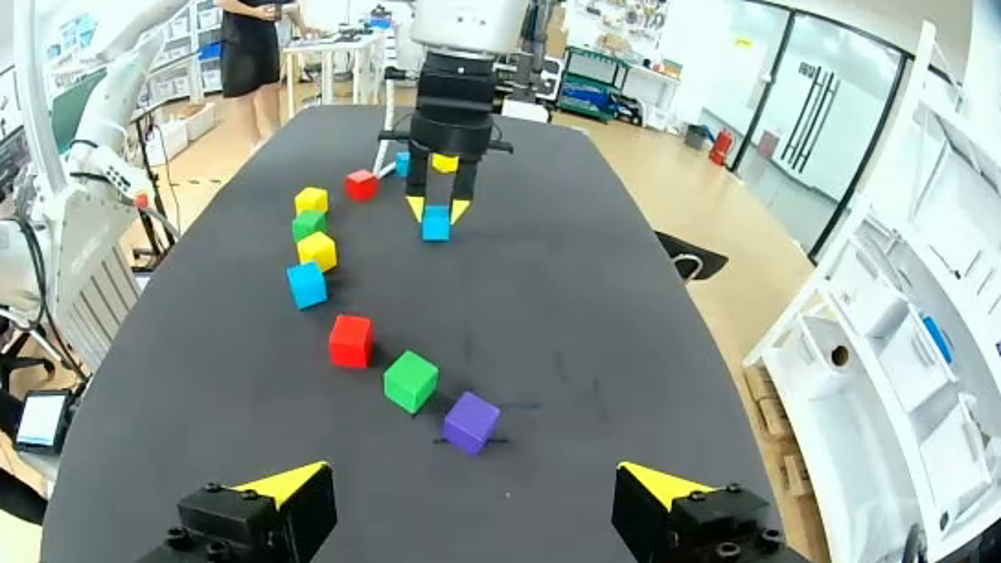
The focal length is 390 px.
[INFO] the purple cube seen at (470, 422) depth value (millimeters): 263
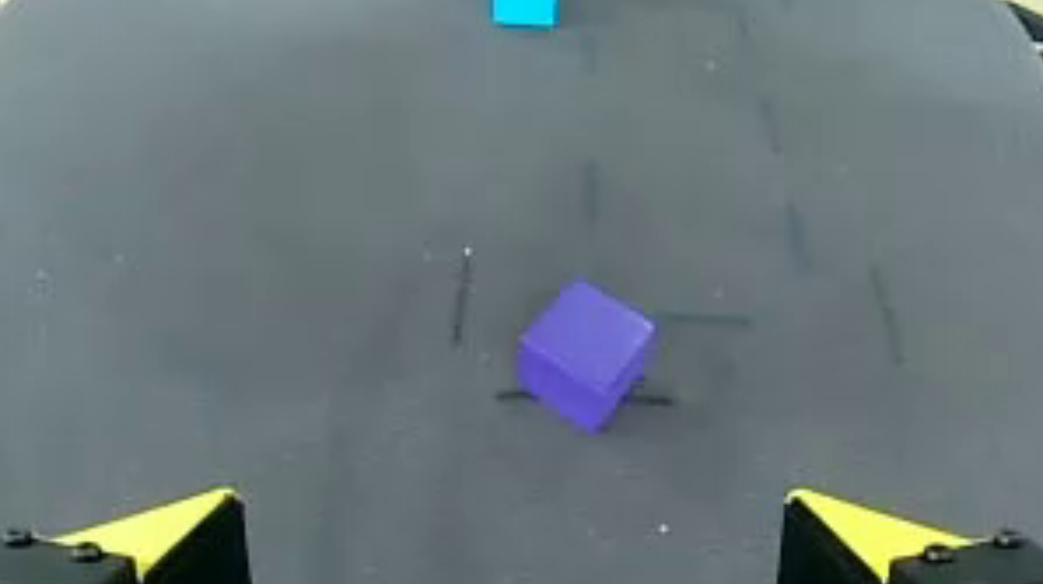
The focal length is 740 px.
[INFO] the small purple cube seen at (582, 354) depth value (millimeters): 212
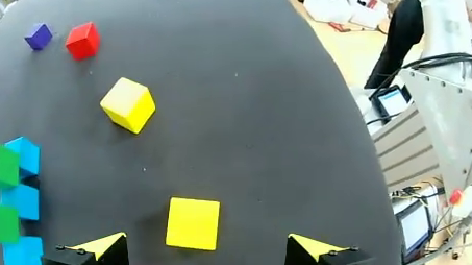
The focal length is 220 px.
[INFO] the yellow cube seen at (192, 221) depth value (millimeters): 127
